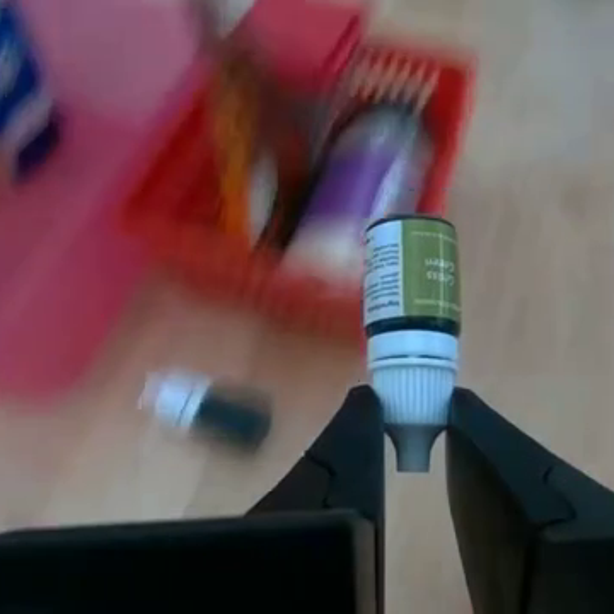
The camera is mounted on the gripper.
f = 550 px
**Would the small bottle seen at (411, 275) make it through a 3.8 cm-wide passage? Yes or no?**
Yes.

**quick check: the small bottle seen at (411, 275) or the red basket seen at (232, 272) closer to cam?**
small bottle

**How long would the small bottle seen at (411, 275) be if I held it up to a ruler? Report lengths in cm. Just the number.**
4.7

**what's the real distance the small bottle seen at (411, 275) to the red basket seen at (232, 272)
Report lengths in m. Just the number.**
0.120

